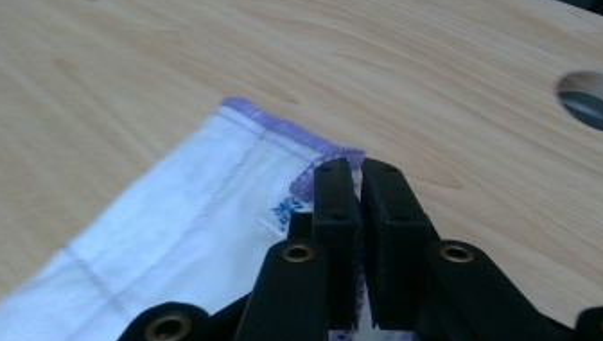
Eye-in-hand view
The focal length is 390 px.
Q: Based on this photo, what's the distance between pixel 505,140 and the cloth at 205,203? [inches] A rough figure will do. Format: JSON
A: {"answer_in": 6}
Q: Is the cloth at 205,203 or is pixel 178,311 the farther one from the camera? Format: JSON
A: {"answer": "cloth at 205,203"}
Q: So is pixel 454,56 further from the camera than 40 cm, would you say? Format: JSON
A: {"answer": false}
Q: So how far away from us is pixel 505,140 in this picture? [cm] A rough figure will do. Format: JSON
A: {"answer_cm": 20}
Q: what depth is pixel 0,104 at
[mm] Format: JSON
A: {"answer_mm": 225}
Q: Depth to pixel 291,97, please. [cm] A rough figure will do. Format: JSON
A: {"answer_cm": 22}
